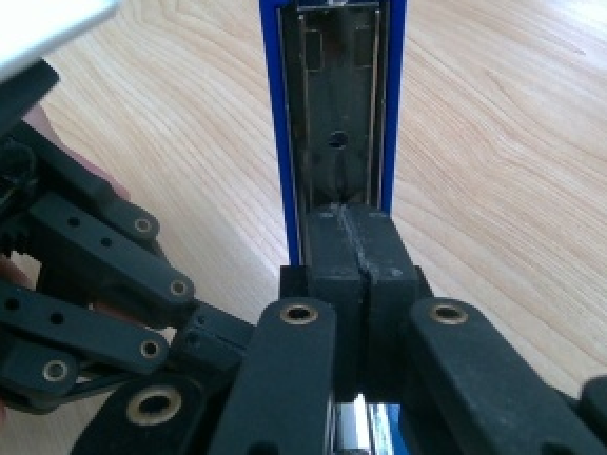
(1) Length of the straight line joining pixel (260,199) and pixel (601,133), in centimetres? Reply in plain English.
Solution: Taking depth into account, pixel (260,199) and pixel (601,133) are 17.7 cm apart.
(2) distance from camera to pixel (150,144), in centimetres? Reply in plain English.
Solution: Measured from the camera, pixel (150,144) is 24.6 cm away.
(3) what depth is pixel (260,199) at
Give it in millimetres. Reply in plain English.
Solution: The distance from the camera to pixel (260,199) is 218 mm.
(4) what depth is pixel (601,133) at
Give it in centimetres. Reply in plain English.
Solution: The range from the camera to pixel (601,133) is 23.0 cm.
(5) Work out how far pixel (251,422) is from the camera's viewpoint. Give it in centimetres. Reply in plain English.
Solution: Pixel (251,422) is at a depth of 5.1 cm.
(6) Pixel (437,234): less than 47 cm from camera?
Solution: Yes
